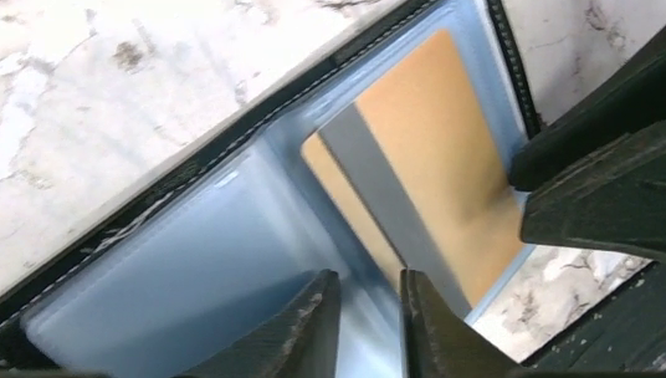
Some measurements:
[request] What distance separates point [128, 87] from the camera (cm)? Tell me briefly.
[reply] Measured from the camera, point [128, 87] is 12.2 cm away.
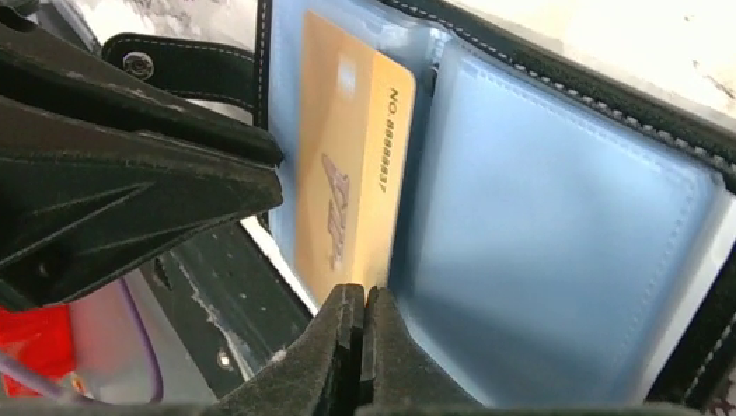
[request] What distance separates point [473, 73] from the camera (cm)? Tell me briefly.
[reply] Measured from the camera, point [473, 73] is 12.1 cm away.
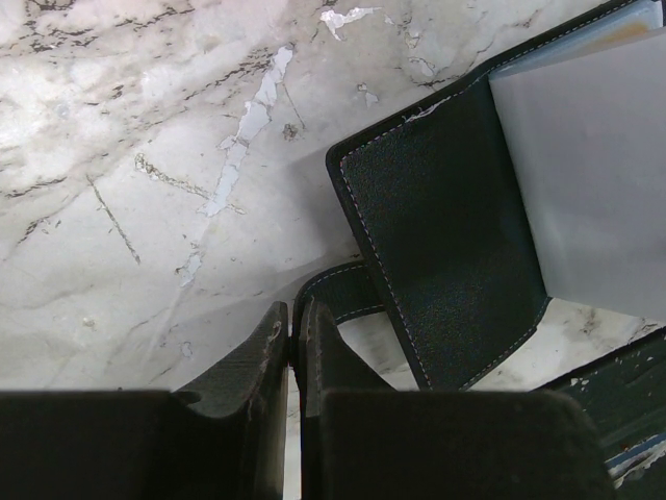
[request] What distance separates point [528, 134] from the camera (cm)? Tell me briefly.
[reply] Measured from the camera, point [528, 134] is 16.0 cm away.
